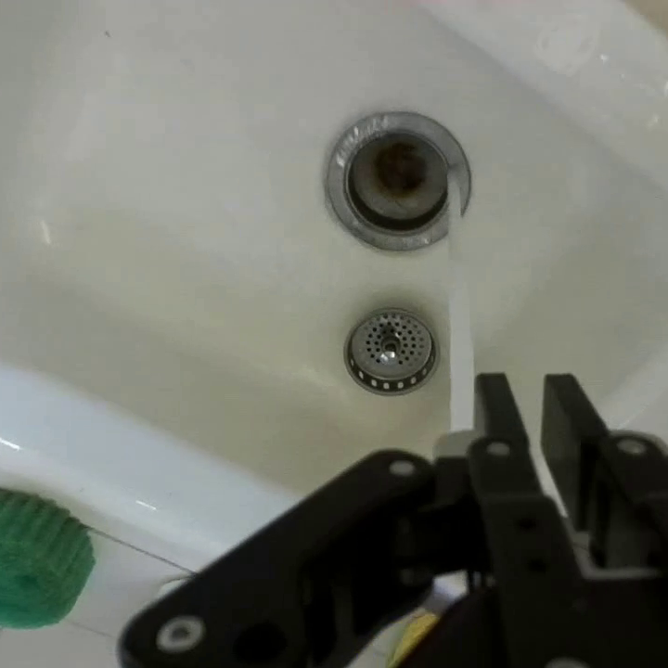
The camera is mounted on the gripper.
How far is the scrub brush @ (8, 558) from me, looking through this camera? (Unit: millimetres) 440
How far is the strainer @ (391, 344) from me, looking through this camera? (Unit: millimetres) 609
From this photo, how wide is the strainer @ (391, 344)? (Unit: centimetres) 8.3
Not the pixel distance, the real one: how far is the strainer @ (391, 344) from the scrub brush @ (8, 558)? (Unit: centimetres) 32.6
